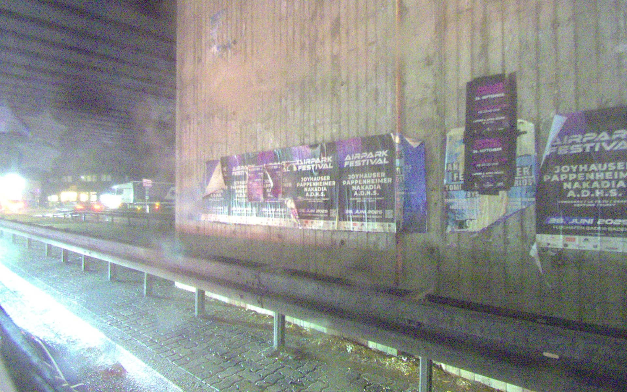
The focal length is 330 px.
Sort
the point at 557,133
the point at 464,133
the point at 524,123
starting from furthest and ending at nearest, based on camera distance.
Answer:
the point at 464,133 > the point at 524,123 > the point at 557,133

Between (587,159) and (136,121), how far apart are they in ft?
54.8

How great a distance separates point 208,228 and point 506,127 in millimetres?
3628

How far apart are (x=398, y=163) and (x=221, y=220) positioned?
2.50 meters

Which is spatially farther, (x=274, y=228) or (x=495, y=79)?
(x=274, y=228)

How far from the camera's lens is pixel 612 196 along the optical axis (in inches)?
75.1

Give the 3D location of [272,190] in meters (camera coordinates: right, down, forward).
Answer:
(-0.41, -0.04, 3.70)

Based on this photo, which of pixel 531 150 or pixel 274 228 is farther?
pixel 274 228

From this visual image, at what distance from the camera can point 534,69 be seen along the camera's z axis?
85.4 inches

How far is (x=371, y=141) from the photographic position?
114 inches

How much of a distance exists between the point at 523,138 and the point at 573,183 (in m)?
0.39

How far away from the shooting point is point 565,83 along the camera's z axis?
81.4 inches

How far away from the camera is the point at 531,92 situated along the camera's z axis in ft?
7.11

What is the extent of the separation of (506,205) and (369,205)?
3.45 feet

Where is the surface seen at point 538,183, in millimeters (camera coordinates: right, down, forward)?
(1513, -72, 2146)

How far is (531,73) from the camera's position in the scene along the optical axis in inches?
85.5

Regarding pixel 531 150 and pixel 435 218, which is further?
pixel 435 218

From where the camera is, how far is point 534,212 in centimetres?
215

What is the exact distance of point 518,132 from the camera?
2.20 metres

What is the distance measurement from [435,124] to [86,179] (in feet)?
226

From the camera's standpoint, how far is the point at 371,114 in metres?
2.91

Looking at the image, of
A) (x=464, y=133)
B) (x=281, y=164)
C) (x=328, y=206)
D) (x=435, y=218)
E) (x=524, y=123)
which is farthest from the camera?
(x=281, y=164)

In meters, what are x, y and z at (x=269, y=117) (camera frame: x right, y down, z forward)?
(-0.45, -0.88, 3.78)
